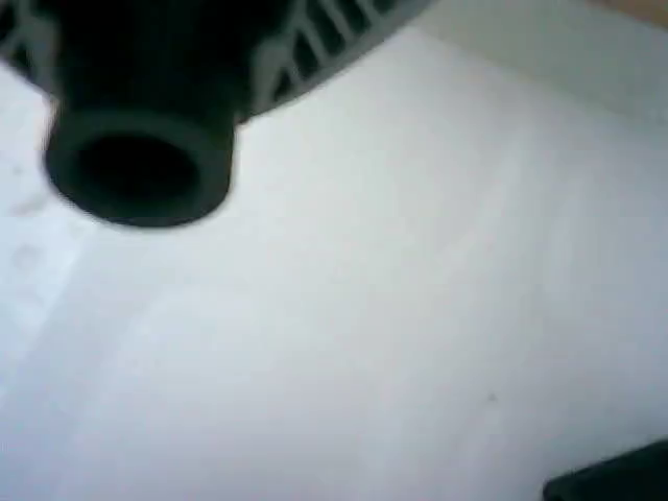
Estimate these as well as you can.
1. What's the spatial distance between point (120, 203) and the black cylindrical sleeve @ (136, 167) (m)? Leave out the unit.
0.006
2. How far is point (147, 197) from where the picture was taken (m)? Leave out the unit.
0.069
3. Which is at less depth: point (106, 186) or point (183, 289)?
point (106, 186)
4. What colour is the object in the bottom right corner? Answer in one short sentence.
It is black.
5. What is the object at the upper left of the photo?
A dark, hollow, round-ended part
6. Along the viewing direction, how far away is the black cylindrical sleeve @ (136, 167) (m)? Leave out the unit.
0.069
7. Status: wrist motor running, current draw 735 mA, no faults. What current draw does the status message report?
735 mA
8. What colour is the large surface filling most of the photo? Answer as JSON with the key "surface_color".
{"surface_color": "white"}
